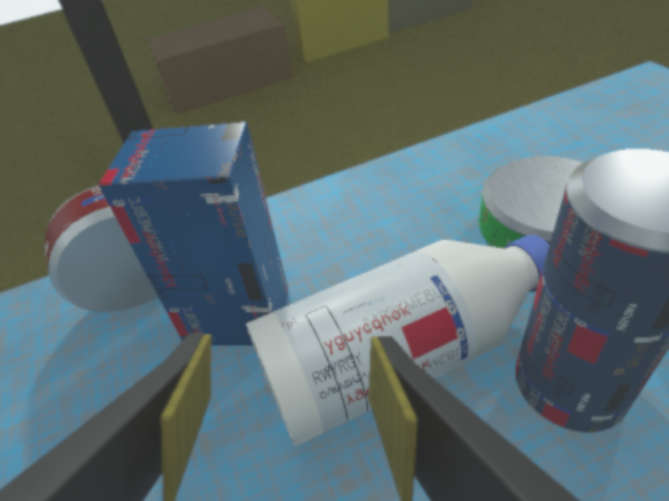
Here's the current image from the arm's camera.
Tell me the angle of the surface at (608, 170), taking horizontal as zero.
0 degrees.
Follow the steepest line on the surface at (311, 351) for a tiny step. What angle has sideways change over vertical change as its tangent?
68 degrees.
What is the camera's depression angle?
46 degrees.
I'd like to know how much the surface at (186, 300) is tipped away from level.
90 degrees.
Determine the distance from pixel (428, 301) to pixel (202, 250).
114 mm.
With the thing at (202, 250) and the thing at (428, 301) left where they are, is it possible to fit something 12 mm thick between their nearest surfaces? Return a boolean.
False
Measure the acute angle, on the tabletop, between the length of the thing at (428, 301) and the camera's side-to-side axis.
26 degrees.
